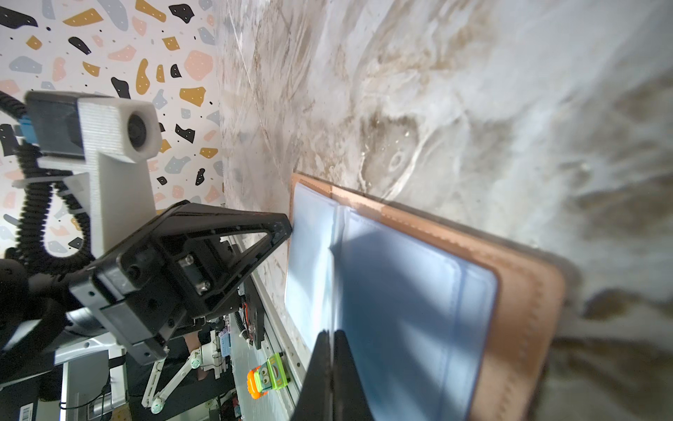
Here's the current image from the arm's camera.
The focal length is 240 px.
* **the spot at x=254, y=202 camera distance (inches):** 12.1
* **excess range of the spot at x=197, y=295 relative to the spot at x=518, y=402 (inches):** 3.8
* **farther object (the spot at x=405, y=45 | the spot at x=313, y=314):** spot at x=313, y=314
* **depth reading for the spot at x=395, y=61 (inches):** 3.5
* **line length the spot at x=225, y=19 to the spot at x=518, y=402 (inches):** 19.2
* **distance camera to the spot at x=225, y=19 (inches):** 14.2
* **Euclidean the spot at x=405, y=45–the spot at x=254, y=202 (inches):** 10.3
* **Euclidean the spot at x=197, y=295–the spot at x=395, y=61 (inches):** 6.7
